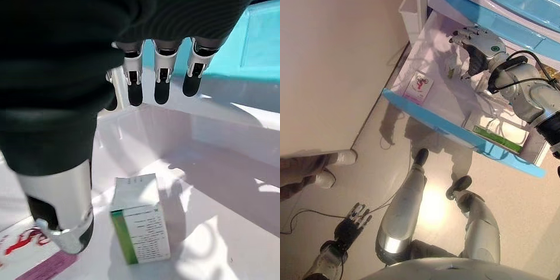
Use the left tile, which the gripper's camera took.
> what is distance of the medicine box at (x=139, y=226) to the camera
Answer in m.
0.143 m, roughly.
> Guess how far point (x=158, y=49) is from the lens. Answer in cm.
I'd say 10.6 cm.
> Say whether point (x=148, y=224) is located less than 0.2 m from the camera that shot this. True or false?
true
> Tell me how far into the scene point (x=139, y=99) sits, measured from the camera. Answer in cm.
I'd say 15.4 cm.
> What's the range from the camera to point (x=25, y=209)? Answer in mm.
Close to 208 mm.
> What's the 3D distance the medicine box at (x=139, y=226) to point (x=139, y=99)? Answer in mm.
The distance is about 104 mm.
